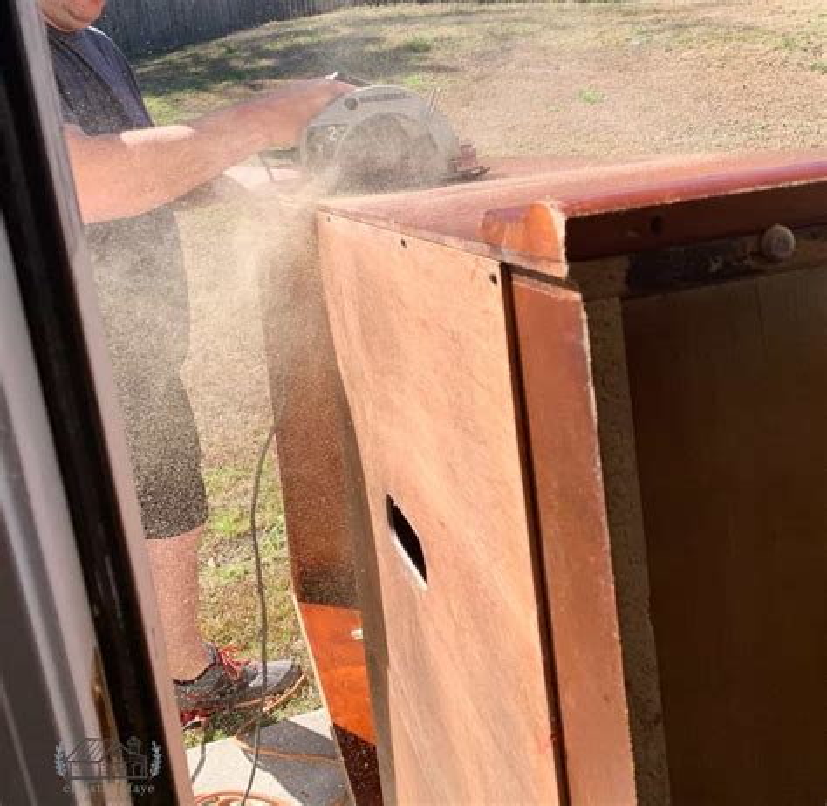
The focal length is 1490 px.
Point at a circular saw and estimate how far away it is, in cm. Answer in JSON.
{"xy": [384, 143], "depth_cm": 260.7}
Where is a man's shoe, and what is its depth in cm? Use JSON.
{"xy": [231, 684], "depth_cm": 306.1}
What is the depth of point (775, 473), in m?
1.52
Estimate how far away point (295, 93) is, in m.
2.54
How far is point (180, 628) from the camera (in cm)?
301.0
